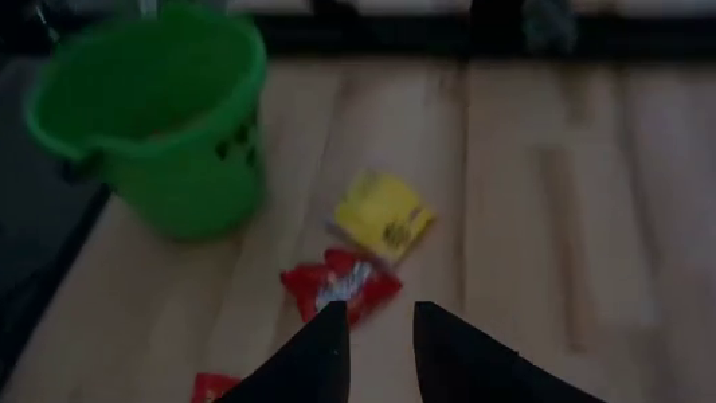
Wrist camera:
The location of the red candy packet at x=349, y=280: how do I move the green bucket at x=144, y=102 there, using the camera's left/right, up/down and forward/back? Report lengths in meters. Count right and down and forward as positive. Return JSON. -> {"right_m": 0.174, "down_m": 0.147, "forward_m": -0.047}
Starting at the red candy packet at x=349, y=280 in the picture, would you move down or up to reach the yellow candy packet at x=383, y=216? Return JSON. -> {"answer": "up"}
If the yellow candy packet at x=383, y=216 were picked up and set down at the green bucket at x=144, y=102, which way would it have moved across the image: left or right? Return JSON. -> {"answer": "left"}
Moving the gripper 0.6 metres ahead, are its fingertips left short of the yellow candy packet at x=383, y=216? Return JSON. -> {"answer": false}
